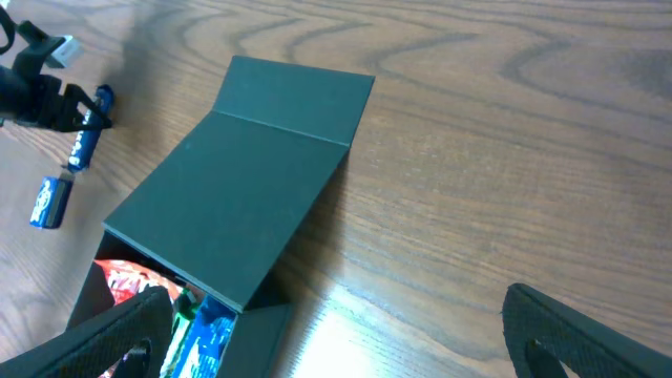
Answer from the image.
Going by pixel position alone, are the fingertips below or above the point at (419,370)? Above.
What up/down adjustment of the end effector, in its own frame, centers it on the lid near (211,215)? Down: 9 centimeters.
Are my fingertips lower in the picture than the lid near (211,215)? Yes.
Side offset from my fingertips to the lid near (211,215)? Left: 12 centimeters.
